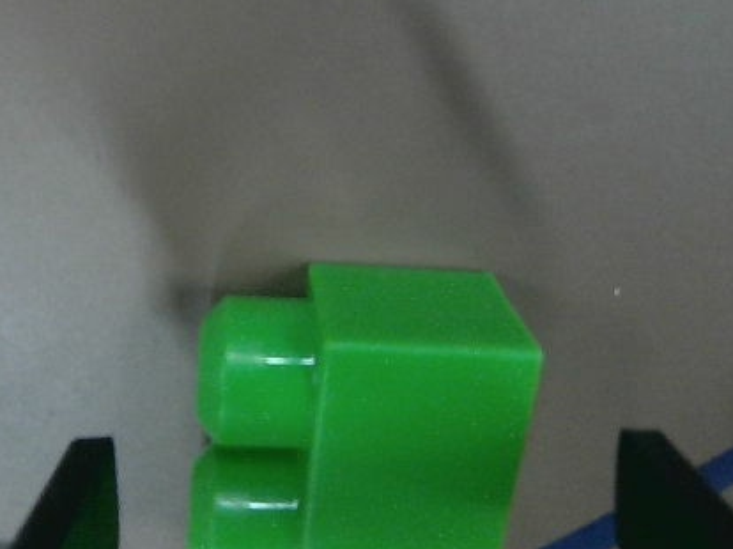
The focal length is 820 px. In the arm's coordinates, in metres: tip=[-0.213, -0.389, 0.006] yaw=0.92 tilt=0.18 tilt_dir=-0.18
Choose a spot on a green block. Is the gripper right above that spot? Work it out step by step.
Green block: at (365, 408)
Going straight down, the gripper lands at: (361, 452)
Error right in the picture ≈ -0.002 m
Error up in the picture ≈ 0.022 m
Picture right, in the arm's axes = (cos(yaw), sin(yaw)) = (cos(0.92), sin(0.92)) = (0.606, 0.796)
Picture up, in the arm's axes = (-sin(yaw), cos(yaw)) = (-0.796, 0.606)
Move = error right × picture right + error up × picture up = -0.002 × (0.606, 0.796) + 0.022 × (-0.796, 0.606) = (-0.019, 0.012) m
New position = tip + move = (-0.213, -0.389) + (-0.019, 0.012) = (-0.232, -0.377) m
Length of the move = √((-0.019)² + 0.012²) = 0.022 m
Lined up (within 0.02 m)? 0.022 ≥ 0.02, so no
